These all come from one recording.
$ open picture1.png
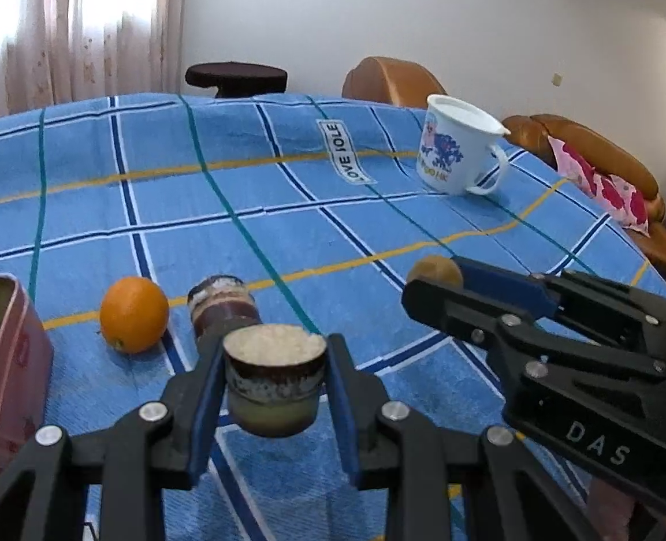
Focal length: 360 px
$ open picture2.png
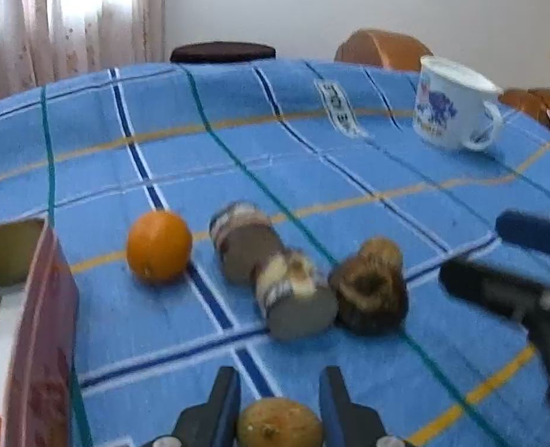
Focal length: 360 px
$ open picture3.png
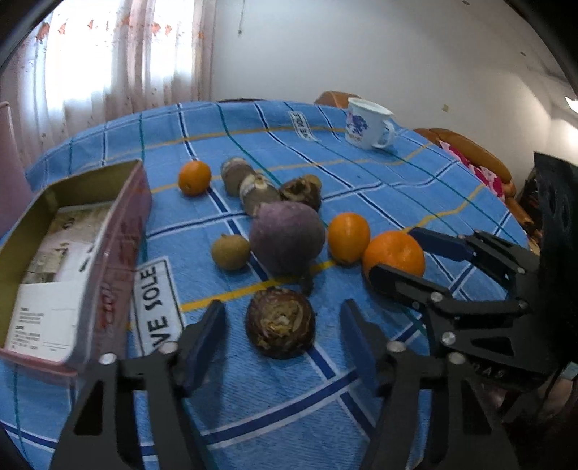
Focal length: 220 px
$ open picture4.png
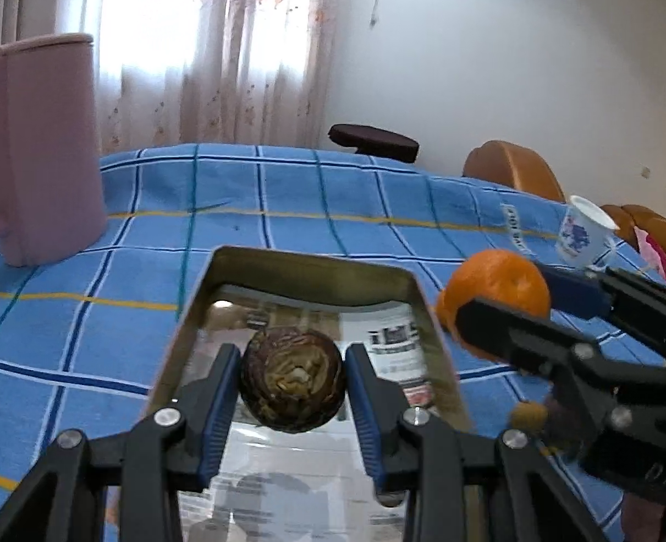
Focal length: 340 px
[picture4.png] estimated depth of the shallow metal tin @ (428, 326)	209 millimeters.
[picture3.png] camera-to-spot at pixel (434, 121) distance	1987 millimeters.
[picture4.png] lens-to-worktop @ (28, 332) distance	162 millimeters.
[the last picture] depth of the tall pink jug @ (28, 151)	181 millimeters.
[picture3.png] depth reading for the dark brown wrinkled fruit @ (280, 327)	101 millimeters.
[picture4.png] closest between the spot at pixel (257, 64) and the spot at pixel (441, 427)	The spot at pixel (441, 427).
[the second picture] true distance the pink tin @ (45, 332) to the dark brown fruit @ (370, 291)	141 millimeters.
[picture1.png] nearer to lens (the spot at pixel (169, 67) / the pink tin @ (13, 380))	The pink tin @ (13, 380).
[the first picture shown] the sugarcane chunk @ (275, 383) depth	97 millimeters.
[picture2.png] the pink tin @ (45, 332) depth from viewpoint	116 millimeters.
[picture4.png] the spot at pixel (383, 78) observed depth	2224 millimeters.
